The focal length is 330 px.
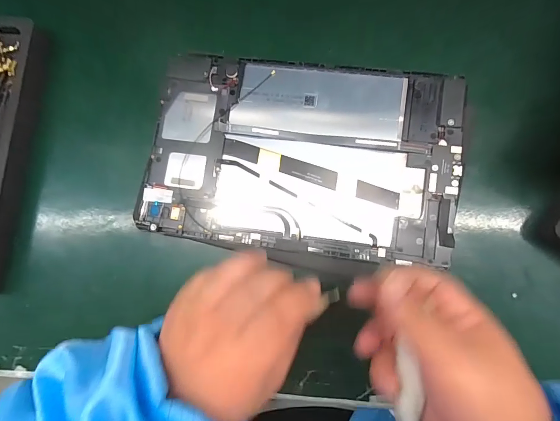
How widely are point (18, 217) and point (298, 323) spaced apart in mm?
275

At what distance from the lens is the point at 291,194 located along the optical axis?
0.256 meters

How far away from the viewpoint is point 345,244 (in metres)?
0.247

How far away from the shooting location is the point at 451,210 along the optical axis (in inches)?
9.42

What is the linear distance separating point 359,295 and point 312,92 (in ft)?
0.529

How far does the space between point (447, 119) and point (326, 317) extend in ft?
0.597

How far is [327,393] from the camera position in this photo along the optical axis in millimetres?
260

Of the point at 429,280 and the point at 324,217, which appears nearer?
the point at 429,280

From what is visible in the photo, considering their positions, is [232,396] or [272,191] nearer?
[232,396]

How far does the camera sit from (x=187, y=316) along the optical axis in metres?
0.182

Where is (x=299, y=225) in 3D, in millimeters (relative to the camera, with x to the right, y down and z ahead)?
(15, 12, 252)

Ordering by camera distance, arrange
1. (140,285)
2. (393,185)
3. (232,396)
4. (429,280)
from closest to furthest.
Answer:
(232,396) < (429,280) < (393,185) < (140,285)

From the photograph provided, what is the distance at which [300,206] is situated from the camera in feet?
0.833

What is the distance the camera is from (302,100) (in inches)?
10.39

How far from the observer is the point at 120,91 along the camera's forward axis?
0.325 metres

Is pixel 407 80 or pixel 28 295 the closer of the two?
pixel 407 80

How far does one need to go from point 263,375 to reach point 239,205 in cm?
12.6

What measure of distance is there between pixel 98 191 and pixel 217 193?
4.82 inches

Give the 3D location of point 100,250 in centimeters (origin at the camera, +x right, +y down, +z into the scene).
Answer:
(-15.4, 3.4, 28.6)

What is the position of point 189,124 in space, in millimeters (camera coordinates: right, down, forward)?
(-74, -71, 273)

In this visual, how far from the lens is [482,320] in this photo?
0.563ft

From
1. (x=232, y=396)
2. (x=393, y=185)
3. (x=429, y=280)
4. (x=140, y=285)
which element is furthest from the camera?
(x=140, y=285)

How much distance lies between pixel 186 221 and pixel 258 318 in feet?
0.389
